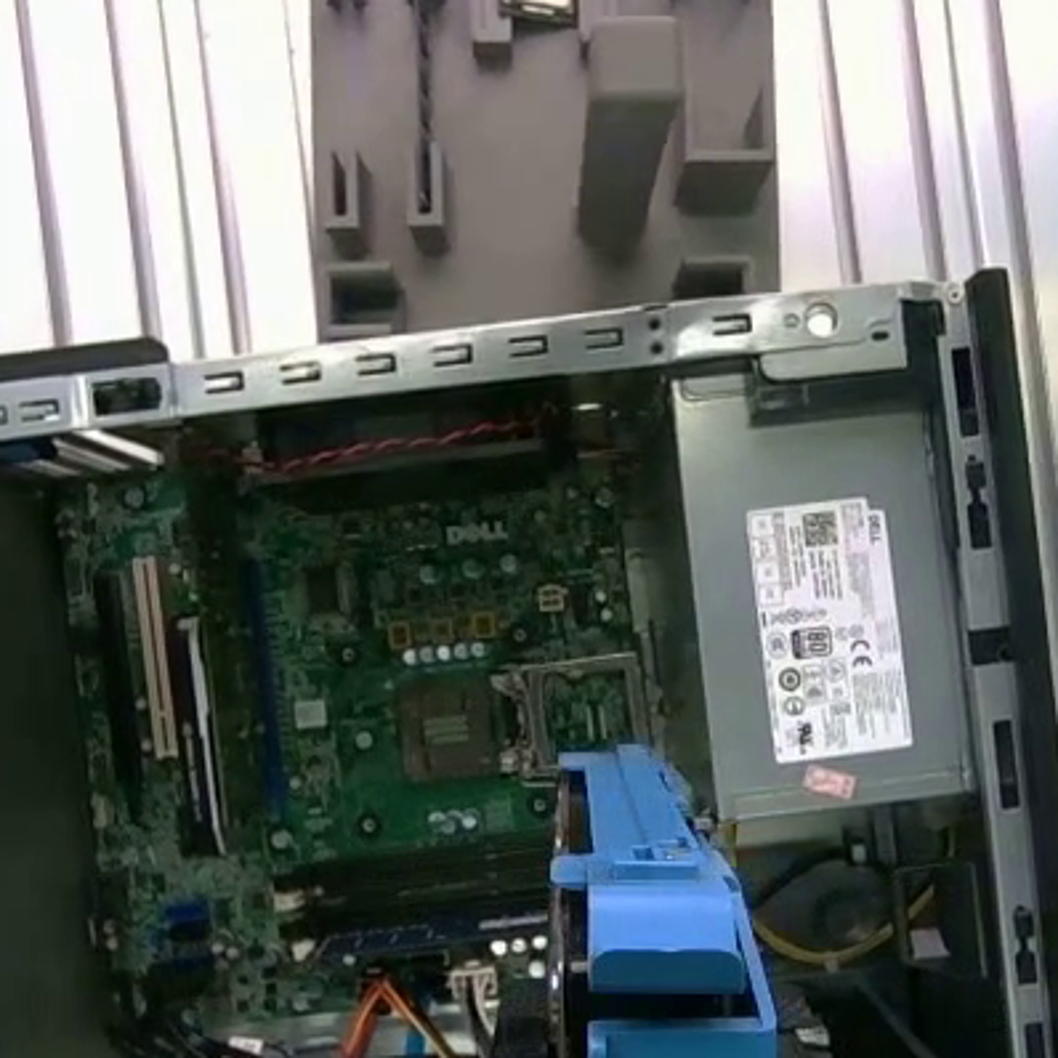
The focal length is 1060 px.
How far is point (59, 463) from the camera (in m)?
0.416
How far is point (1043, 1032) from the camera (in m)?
0.315
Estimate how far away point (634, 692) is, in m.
0.444
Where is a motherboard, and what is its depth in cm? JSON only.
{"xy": [344, 676], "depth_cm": 46.0}
